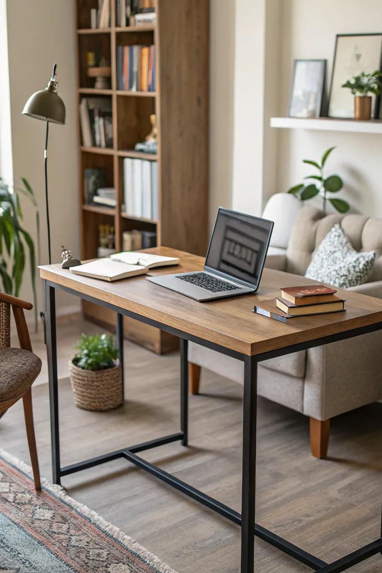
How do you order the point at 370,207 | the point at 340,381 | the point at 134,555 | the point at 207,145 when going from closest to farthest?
the point at 134,555
the point at 340,381
the point at 370,207
the point at 207,145

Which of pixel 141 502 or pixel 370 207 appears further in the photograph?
pixel 370 207

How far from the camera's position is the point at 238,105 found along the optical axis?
418cm

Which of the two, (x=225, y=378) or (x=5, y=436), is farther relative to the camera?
(x=225, y=378)

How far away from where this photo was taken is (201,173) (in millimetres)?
4489

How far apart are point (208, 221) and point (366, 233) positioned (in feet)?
4.11

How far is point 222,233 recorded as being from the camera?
8.67 feet

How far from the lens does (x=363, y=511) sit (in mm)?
2816

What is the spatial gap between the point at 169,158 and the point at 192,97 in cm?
36

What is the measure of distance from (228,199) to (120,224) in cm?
70

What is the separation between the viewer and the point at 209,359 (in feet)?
11.9

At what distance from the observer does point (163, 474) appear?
9.76ft

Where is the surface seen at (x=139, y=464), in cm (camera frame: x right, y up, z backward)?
(-20, -71, -309)

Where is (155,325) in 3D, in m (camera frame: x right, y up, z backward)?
(-0.11, -0.12, -2.36)

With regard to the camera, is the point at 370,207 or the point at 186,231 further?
the point at 186,231

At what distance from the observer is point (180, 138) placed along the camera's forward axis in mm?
4347

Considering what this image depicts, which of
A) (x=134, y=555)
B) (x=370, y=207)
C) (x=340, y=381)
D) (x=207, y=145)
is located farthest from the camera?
(x=207, y=145)

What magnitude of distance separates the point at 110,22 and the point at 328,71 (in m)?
1.41

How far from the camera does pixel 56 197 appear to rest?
4932 millimetres

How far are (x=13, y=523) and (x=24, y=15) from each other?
10.1ft

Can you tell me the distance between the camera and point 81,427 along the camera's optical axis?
3.51 m

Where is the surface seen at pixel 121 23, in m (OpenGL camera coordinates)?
(-0.40, 1.51, -4.42)

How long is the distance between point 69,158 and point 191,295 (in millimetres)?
2747
